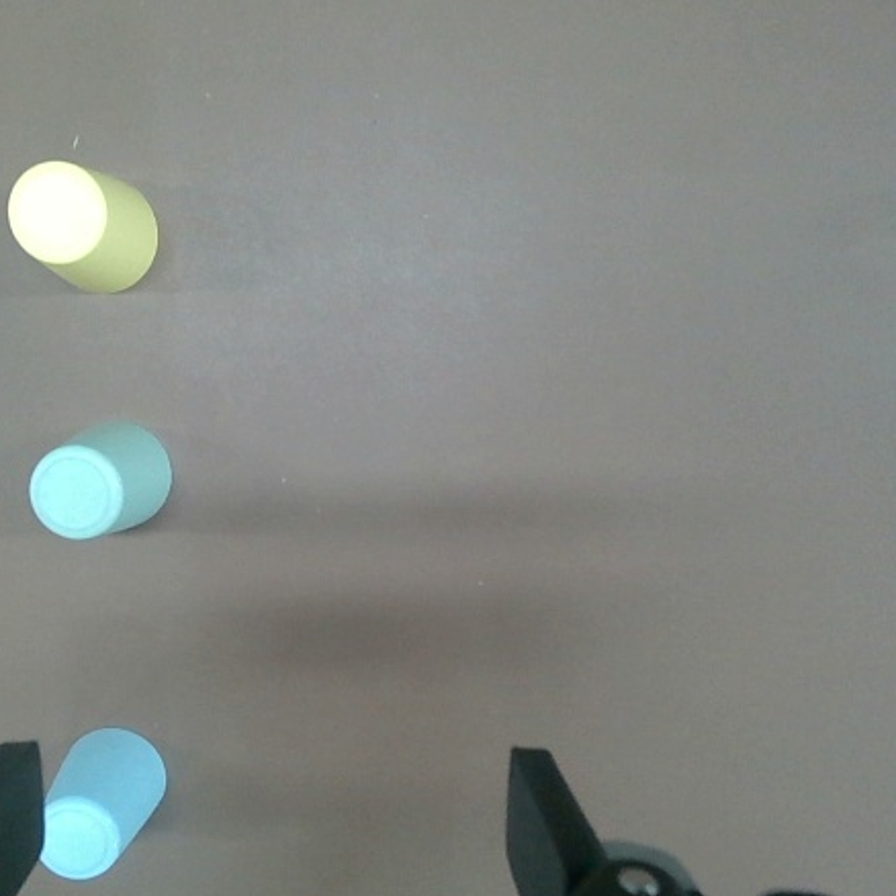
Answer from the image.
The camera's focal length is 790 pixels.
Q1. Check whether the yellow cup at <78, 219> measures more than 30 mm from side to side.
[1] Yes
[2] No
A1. 1

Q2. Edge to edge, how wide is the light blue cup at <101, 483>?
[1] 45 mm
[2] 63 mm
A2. 2

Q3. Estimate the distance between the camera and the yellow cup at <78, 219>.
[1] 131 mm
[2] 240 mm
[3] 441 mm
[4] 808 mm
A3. 3

